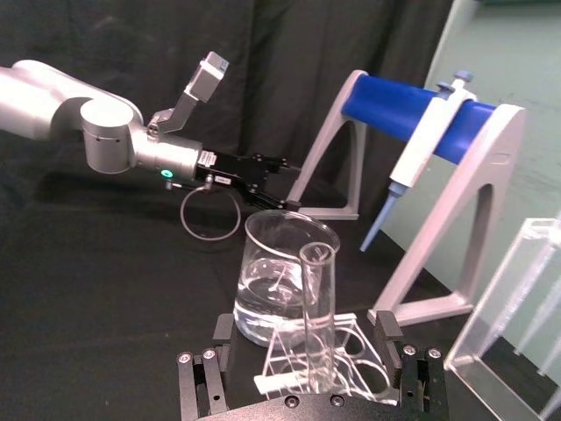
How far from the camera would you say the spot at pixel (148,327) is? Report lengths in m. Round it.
0.36
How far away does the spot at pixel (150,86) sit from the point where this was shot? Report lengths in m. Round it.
0.81
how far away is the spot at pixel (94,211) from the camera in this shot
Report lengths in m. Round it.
0.53
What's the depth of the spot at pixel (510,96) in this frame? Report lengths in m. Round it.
0.74
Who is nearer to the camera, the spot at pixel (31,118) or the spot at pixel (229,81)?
spot at pixel (31,118)
